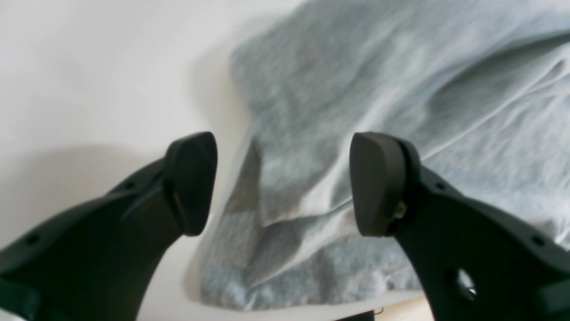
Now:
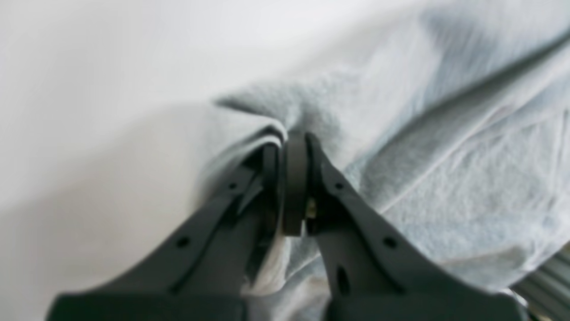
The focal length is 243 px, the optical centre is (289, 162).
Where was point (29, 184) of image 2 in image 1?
[88, 56]
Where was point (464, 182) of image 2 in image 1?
[511, 143]
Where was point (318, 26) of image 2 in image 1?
out of view
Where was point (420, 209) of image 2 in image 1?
[465, 163]
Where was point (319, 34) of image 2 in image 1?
out of view
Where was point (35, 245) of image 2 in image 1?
[79, 125]
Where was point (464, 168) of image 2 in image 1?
[514, 129]
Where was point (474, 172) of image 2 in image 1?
[523, 135]
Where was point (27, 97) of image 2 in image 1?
out of view
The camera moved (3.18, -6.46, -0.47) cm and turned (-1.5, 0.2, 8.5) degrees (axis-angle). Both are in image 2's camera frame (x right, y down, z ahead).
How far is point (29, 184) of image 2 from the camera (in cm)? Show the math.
Match in image 1: (88, 56)
Lens distortion: too large to triangulate
Depth: about 15.2 cm
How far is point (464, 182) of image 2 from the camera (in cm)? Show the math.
Match in image 1: (511, 143)
Lens distortion: small
Without the rotation = (511, 143) rotated by (1.5, -0.2, -8.5) degrees = (505, 104)
Shift in y = 104 - 182 = -78 px
Pixels from centre = 104 - 162 = -58 px
Depth = (focal length * move down - pixels from centre * move ahead) / shift = (243 * (-6.46) - (-58) * (-0.47)) / (-78) = (-1569.78 - 27.26) / (-78) = -1597.04 / (-78) = 20.5 cm
